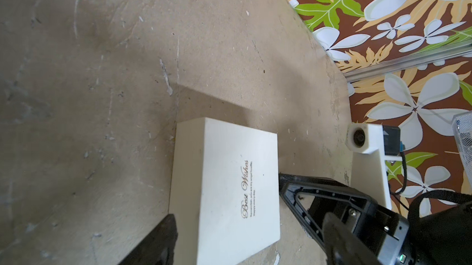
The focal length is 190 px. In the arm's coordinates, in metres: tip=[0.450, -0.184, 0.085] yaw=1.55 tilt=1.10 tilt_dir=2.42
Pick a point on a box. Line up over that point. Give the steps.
Box: pixel (227, 186)
Where the gripper would land: (208, 216)
Offset right in the picture ≈ 0.015 m
Offset up in the picture ≈ 0.016 m
Picture right, in the arm's axes = (cos(yaw), sin(yaw)) = (cos(1.55), sin(1.55)) = (0.021, 1.000)
Picture up, in the arm's axes = (-sin(yaw), cos(yaw)) = (-1.000, 0.021)
Move = offset right × picture right + offset up × picture up = 0.015 × (0.021, 1.000) + 0.016 × (-1.000, 0.021) = (-0.016, 0.015) m
New position = tip + move = (0.450, -0.184) + (-0.016, 0.015) = (0.434, -0.169) m
Length of the move = √((-0.016)² + 0.015²) = 0.022 m
Already lined up (within 0.02 m)? 0.022 ≥ 0.02, so no
